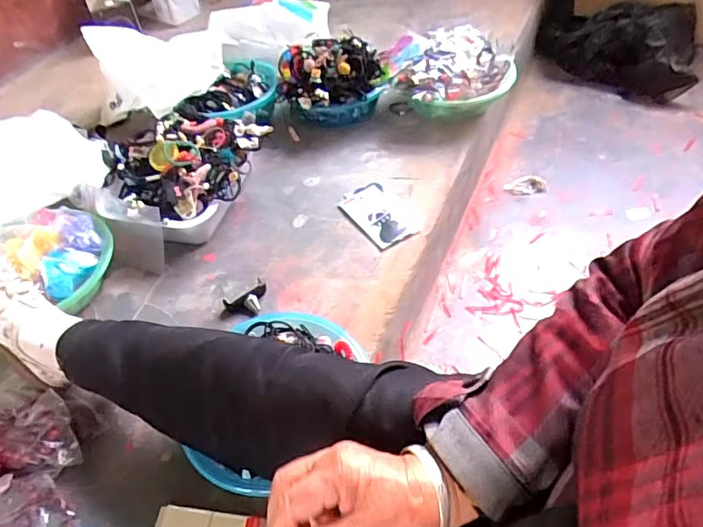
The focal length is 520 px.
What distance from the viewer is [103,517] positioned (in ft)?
1.92

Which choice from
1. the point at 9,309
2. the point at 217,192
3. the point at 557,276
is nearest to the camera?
the point at 9,309

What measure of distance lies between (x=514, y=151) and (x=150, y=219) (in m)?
0.88

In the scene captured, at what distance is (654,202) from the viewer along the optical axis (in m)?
1.14

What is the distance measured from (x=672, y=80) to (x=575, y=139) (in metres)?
0.31

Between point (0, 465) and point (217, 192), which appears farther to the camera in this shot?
point (217, 192)

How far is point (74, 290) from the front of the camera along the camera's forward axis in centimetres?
74.6

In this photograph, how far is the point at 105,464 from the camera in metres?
0.62

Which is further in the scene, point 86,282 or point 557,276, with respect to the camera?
point 557,276

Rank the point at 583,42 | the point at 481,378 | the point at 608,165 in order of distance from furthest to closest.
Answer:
the point at 583,42
the point at 608,165
the point at 481,378

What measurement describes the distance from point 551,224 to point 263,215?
616 mm

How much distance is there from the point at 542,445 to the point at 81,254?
0.69 m

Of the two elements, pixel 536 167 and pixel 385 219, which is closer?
pixel 385 219

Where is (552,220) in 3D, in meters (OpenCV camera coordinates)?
(0.426, -0.091, 1.140)

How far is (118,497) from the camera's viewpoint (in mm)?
601

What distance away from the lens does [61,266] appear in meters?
0.74

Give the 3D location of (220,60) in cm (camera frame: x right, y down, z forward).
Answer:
(-28.4, -43.7, 112.5)

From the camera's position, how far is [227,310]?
771 millimetres

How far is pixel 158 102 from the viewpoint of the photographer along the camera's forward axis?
1082 mm

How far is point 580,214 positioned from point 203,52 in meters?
0.88

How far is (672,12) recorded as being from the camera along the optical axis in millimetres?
1454

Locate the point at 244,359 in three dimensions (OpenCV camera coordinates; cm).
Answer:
(-10.5, 9.4, 50.6)

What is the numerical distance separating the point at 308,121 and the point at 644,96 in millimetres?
917
